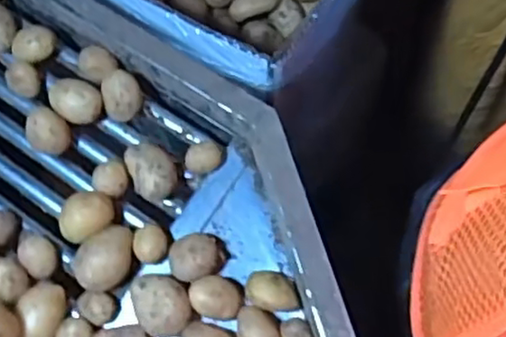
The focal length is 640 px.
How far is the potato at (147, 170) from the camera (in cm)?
57.9
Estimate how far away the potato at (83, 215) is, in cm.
56.1
